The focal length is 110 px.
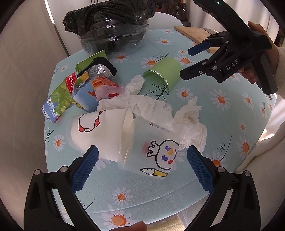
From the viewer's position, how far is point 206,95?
0.733 ft

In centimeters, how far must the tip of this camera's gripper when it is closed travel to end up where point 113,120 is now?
4.7

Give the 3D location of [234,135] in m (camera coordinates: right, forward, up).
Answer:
(0.204, 0.177, -0.044)

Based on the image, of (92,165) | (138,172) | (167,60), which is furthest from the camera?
(167,60)

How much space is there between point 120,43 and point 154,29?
0.28m

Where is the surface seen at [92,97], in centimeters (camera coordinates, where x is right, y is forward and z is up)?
(-9.3, 18.5, 3.2)

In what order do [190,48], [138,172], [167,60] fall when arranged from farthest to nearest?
[167,60]
[190,48]
[138,172]

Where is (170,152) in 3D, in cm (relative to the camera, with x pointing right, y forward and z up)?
(3.0, 10.9, -3.9)

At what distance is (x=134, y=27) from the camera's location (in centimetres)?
21.2

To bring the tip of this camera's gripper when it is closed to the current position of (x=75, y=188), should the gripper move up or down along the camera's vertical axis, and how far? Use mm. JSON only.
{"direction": "down", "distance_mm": 18}

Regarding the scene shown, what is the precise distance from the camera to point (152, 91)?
23.2cm

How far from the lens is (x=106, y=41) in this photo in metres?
0.23

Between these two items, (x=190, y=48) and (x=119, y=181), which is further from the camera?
(x=190, y=48)

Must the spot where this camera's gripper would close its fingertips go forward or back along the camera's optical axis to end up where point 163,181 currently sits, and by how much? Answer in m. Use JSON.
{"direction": "forward", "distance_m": 0.024}

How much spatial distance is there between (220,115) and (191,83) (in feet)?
0.34

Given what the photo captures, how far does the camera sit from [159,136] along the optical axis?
11.9 centimetres

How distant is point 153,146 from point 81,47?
1502mm

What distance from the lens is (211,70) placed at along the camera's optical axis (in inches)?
4.36

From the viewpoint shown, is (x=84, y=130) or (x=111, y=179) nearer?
(x=84, y=130)

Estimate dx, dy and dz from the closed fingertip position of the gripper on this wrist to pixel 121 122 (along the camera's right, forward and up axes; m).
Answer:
(-0.025, 0.003, 0.026)

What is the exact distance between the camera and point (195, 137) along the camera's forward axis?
0.476ft

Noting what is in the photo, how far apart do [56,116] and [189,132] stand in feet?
0.88

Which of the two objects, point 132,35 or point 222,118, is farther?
point 132,35

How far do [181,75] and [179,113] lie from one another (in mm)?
60

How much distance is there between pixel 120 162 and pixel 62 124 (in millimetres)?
187

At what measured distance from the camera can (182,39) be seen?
0.35 meters

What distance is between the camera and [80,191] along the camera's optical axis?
0.14 metres
